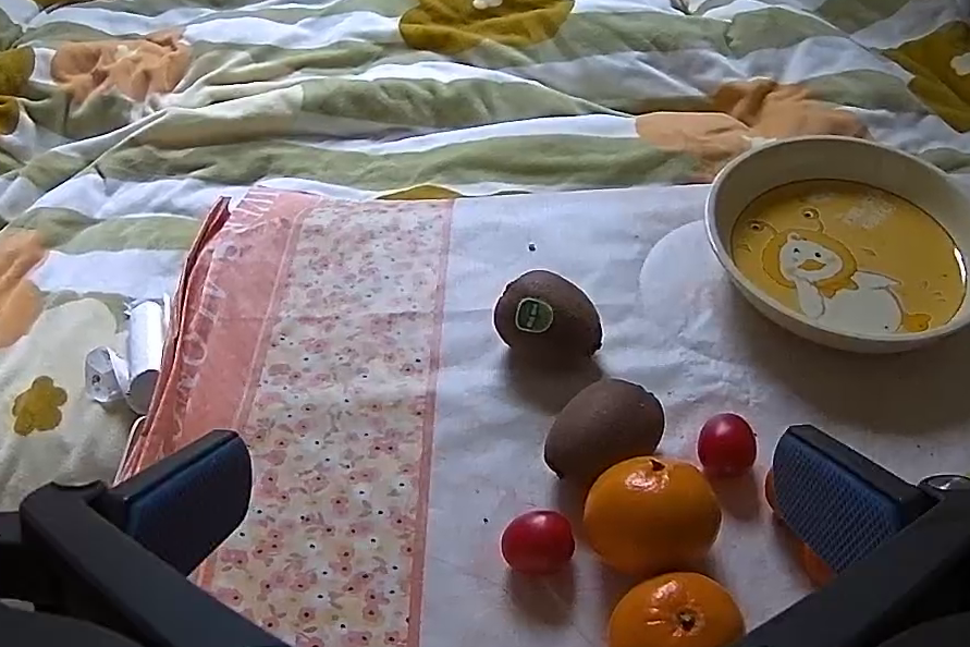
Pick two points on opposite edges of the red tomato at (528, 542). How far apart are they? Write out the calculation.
Real size ≈ 3.3 cm
Endpoints: (501, 542), (574, 542)
Apparent size = 574 − 501 = 73 px
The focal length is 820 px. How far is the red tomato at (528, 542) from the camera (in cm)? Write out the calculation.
Depth = focal length × real size ÷ apparent size = 820 × 3.3 ÷ 73 = 37.1 cm
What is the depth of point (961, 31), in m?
1.036
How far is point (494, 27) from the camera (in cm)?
110.1
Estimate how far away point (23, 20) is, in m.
1.221
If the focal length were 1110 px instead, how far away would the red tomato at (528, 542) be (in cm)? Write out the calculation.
Depth = focal length × real size ÷ apparent size = 1110 × 3.3 ÷ 73 = 50.2 cm
